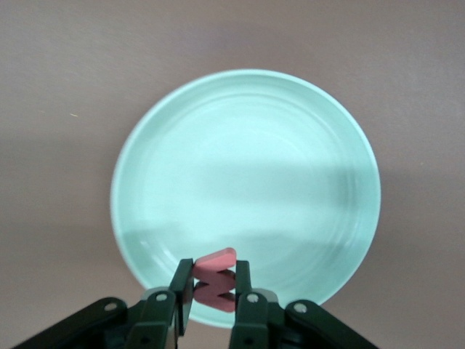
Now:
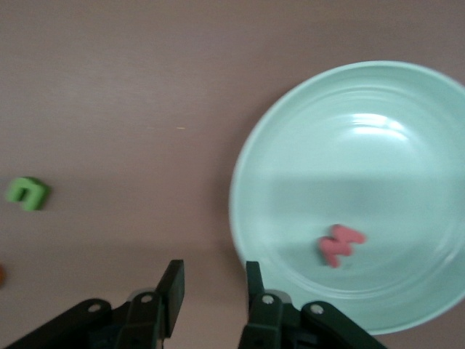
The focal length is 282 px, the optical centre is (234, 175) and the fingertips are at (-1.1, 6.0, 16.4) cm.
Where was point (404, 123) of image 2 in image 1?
[287, 124]
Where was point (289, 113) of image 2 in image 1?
[177, 108]
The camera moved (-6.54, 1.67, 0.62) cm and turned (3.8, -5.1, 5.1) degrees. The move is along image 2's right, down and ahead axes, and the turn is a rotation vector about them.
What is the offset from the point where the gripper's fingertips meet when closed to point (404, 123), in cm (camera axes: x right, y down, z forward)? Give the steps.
Same point in image 1: (287, 124)
Lens distortion: small
Without the rotation = (287, 124) rotated by (-3.8, 5.1, -5.1) degrees = (309, 137)
Parallax in x = 309 − 404 = -95 px
Pixels from centre = 309 − 234 = 75 px
Depth = (focal length × move right − pixels from centre × move ahead) ÷ parallax = (282 × (-6.54) − 75 × 0.62) ÷ (-95) = (-1844.28 − 46.5) ÷ (-95) = -1890.78 ÷ (-95) = 19.9 cm
Right of the camera = (x − centre x) × depth ÷ focal length = (404 − 234) × 19.9 ÷ 282 = 12.0 cm
Down from the camera = (y − centre y) × depth ÷ focal length = (123 − 175) × 19.9 ÷ 282 = -3.7 cm
Offset = (right, down, depth) − fingertips = (12.0, -3.7, 19.9) − (-1.1, 6.0, 16.4) = (13.1, -9.7, 3.5) cm
Between the fingers? no
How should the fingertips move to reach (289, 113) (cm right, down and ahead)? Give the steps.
Same point in image 1: (177, 108)
Lens distortion: small
Without the rotation = (177, 108) rotated by (-3.8, 5.1, -5.1) degrees = (199, 132)
Parallax in x = 199 − 289 = -90 px
Pixels from centre = 199 − 234 = -35 px
Depth = (focal length × move right − pixels from centre × move ahead) ÷ parallax = (282 × (-6.54) − (-35) × 0.62) ÷ (-90) = (-1844.28 − (-21.7)) ÷ (-90) = -1822.58 ÷ (-90) = 20.3 cm
Right of the camera = (x − centre x) × depth ÷ focal length = (289 − 234) × 20.3 ÷ 282 = 4.0 cm
Down from the camera = (y − centre y) × depth ÷ focal length = (113 − 175) × 20.3 ÷ 282 = -4.5 cm
Offset = (right, down, depth) − fingertips = (4.0, -4.5, 20.3) − (-1.1, 6.0, 16.4) = (5.1, -10.5, 3.9) cm
Between the fingers? no
